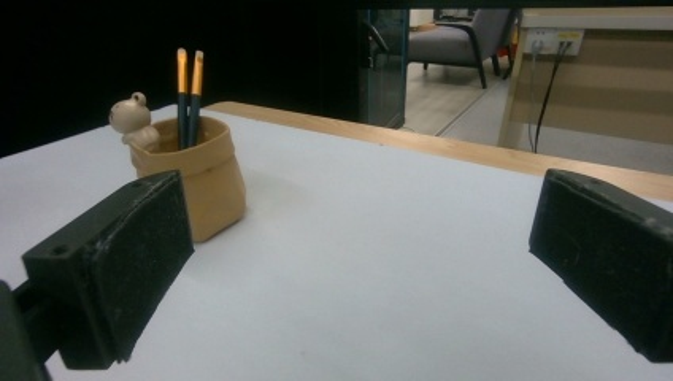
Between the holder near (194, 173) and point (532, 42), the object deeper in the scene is point (532, 42).
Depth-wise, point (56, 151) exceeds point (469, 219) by 17 centimeters.
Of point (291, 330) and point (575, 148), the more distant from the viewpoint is point (575, 148).
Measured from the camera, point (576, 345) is 18 centimeters away.
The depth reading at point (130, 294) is 6 centimeters.
